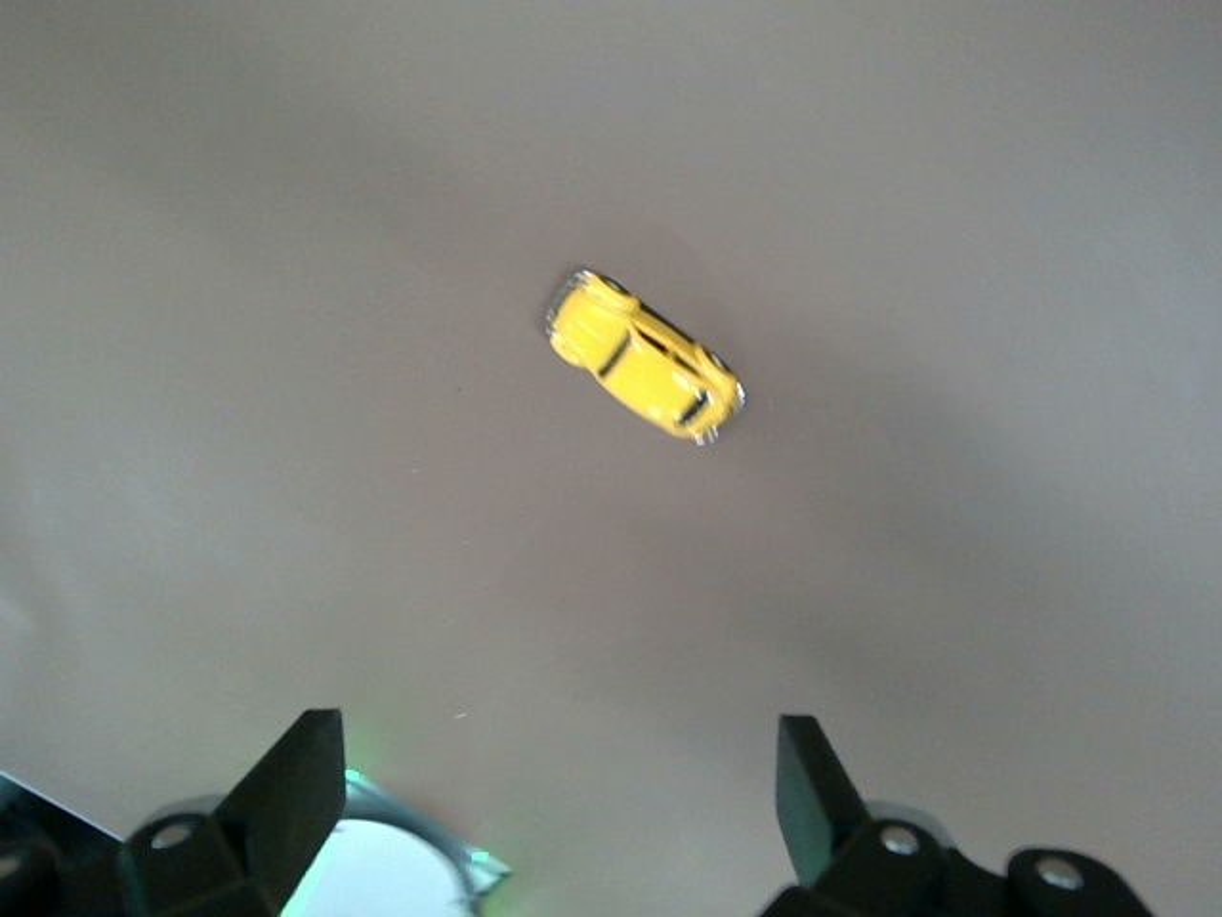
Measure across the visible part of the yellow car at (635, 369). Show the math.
Physical size ≈ 4.8 cm
Edge pixels: (616, 396), (669, 323)
Apparent size = sqrt((669 - 616)^2 + (396 - 323)^2) = 90 px
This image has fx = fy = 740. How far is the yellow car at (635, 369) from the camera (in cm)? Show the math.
Depth = focal length * physical size / apparent size = 740 * 4.8 / 90 = 39.5 cm
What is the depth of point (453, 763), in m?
0.569
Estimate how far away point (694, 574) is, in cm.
45.9
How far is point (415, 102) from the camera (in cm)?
36.5
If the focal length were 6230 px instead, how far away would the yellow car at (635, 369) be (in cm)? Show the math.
Depth = focal length * physical size / apparent size = 6230 * 4.8 / 90 = 332.3 cm
